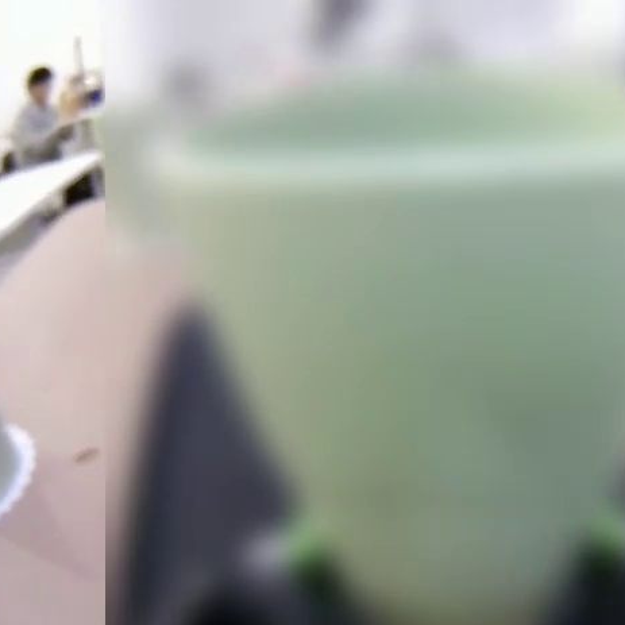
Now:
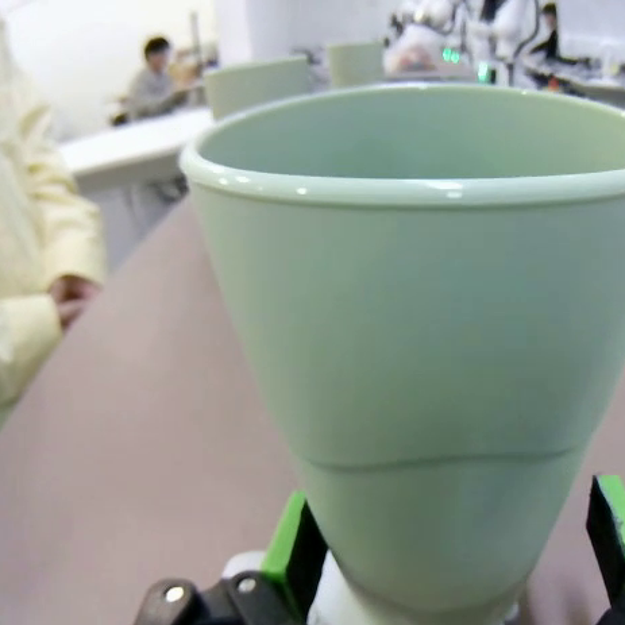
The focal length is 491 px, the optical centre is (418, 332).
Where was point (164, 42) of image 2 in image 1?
[47, 72]
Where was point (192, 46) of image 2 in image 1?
[77, 73]
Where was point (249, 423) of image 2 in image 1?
out of view
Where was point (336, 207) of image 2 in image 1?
moved
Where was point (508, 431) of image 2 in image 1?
moved
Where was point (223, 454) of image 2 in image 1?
out of view
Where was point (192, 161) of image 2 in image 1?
on the gripper
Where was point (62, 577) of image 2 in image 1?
out of view
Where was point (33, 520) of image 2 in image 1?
out of view
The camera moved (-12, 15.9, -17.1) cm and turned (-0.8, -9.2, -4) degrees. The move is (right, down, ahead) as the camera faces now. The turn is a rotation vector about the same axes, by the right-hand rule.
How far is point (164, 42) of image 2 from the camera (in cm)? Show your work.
Same point in image 1: (47, 72)
Lens distortion: too large to triangulate
Depth ~ 256.8 cm
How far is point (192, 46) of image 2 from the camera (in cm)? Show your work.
Same point in image 1: (77, 73)
Lens distortion: too large to triangulate
Depth ~ 315.1 cm
